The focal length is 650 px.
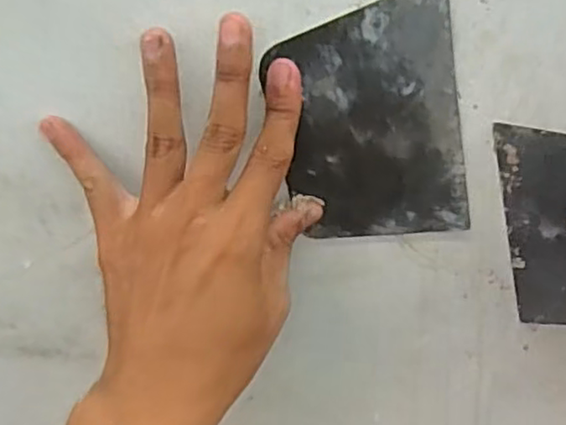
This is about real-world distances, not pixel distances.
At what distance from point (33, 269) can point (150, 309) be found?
11.4cm

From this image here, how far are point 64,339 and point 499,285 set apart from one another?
0.28 meters

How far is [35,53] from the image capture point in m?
0.33

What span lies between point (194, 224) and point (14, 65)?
11.8 cm

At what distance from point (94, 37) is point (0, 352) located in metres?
0.21

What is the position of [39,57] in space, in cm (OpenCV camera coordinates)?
(-11.7, -7.4, 32.7)

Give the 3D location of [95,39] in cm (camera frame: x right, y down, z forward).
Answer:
(-8.9, -8.2, 32.3)

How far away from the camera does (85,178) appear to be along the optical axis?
338 mm

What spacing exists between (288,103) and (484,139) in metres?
0.11

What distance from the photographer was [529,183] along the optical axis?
0.36 meters

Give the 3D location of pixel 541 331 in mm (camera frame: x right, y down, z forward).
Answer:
(176, 81, 429)

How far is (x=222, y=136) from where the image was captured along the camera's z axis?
31.4 centimetres

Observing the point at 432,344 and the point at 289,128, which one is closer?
the point at 289,128

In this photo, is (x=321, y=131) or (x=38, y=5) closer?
(x=38, y=5)

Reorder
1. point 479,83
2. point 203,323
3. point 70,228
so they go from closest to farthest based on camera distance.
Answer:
point 203,323, point 479,83, point 70,228

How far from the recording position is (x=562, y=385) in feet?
1.49

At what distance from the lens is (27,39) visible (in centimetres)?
32.4

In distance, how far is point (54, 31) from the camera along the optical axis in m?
0.32

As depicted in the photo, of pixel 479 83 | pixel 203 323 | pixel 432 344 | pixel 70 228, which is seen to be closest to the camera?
pixel 203 323

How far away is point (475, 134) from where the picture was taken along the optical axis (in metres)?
0.35

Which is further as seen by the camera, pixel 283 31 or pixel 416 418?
pixel 416 418

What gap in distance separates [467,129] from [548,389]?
223 millimetres

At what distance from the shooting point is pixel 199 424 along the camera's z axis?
12.01 inches
